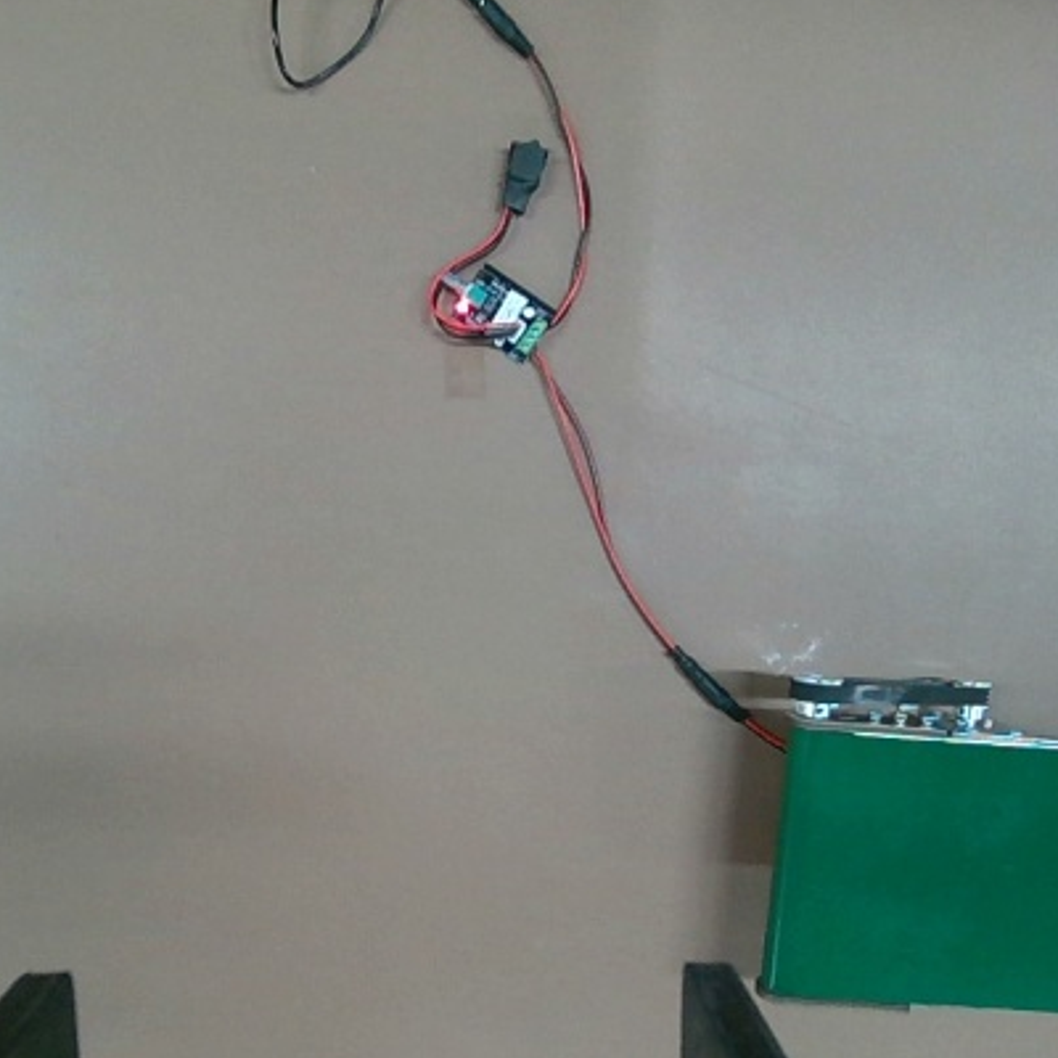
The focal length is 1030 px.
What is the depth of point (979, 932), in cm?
55.2
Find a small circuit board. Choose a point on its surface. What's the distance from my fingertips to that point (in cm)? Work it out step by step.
Where the fingertips would meet: pixel (385, 991), depth: about 16.4 cm
Small circuit board: pixel (498, 302), depth: about 57.2 cm
Forward = object depth - fingertip depth = 57.2 - 16.4 = 40.8 cm
Right of the fingertips: about 3.7 cm
Down from the fingertips: about -23.0 cm
Distance = sqrt(forward^2 + right^2 + down^2) = sqrt(40.8^2 + 3.7^2 + (-23.0)^2) = 47.0 cm
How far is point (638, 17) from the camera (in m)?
0.568
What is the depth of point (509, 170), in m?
0.567
